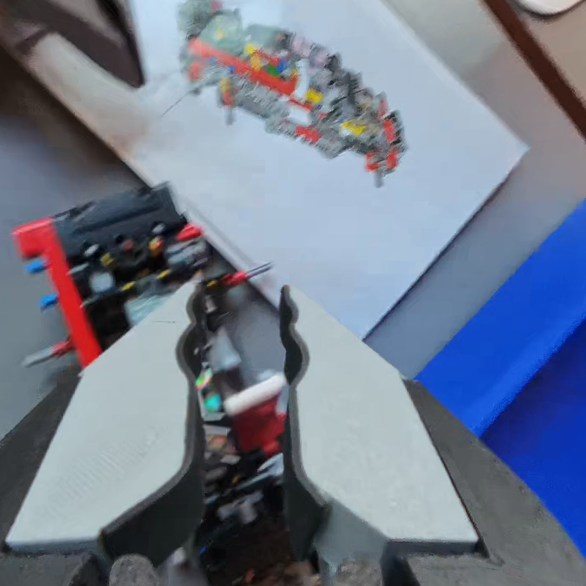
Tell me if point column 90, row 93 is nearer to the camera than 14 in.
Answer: Yes
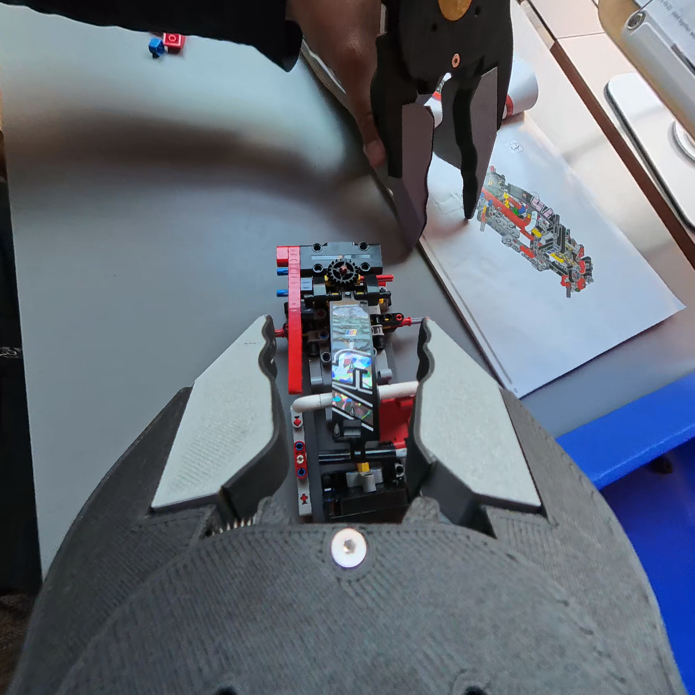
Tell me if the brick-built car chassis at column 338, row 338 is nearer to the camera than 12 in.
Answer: Yes
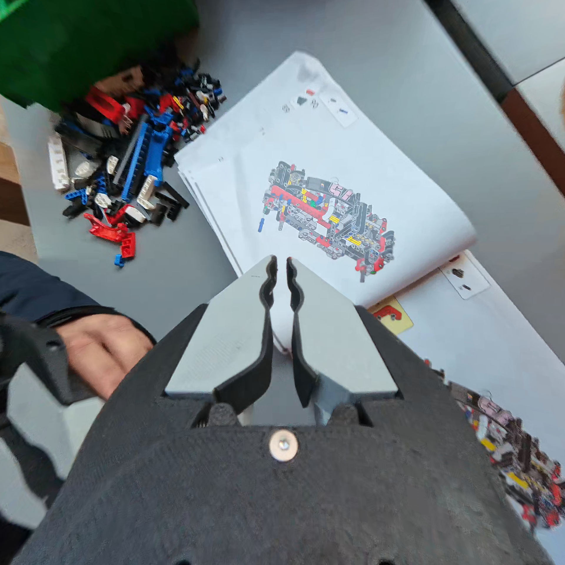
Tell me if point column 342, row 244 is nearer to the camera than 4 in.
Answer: No
